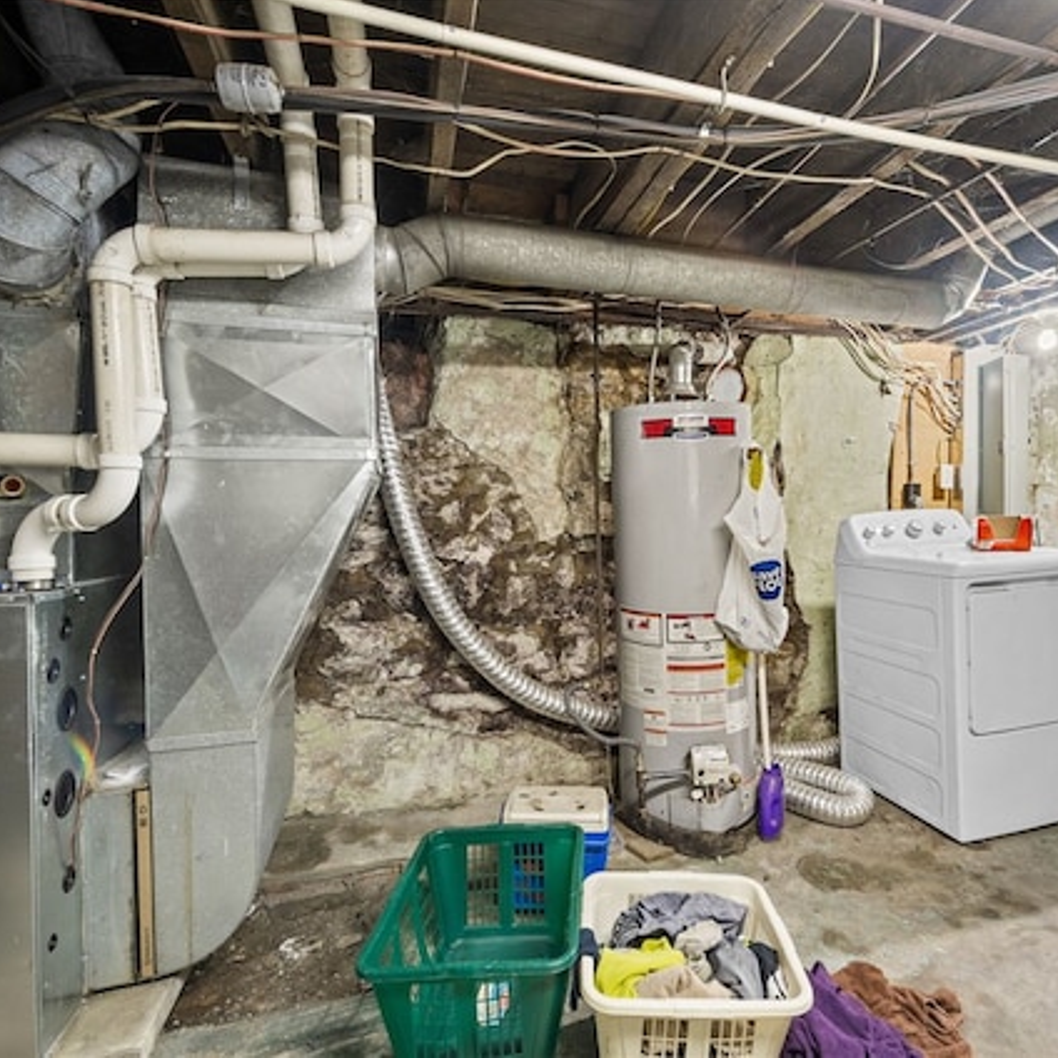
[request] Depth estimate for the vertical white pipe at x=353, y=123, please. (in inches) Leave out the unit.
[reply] 53.0
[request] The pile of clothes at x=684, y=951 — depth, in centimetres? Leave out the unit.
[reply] 123.2
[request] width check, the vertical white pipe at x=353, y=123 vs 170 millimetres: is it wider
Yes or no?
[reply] No
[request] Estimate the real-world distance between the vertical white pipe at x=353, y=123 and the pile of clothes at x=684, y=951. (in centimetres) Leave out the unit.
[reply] 163.6
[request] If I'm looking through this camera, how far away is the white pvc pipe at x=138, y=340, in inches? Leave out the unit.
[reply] 51.5
